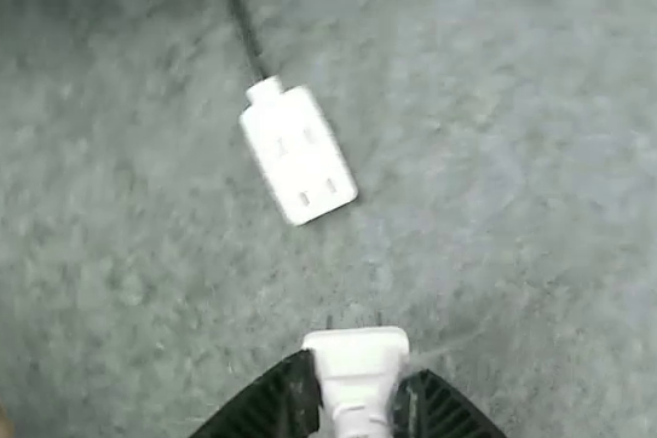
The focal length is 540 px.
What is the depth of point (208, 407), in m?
0.256
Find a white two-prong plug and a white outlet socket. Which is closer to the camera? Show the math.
White two-prong plug: pixel (356, 350), depth: about 12.9 cm
White outlet socket: pixel (297, 169), depth: about 21.7 cm
Depths: 12.9 < 21.7
Answer: white two-prong plug
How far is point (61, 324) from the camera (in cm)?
22.9
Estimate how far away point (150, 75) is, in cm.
21.4
